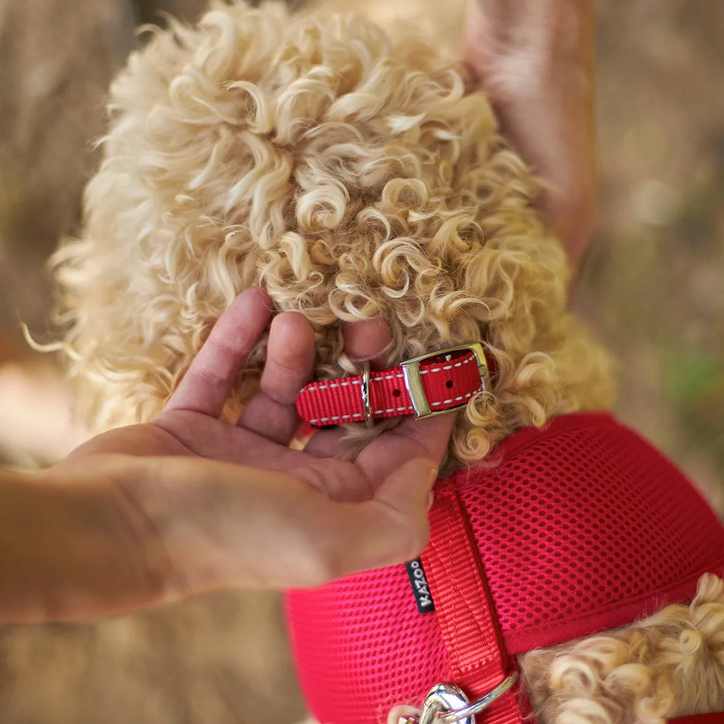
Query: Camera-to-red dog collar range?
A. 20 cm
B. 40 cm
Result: B
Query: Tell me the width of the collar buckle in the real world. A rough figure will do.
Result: 3 cm
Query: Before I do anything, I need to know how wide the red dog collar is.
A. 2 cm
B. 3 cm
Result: A
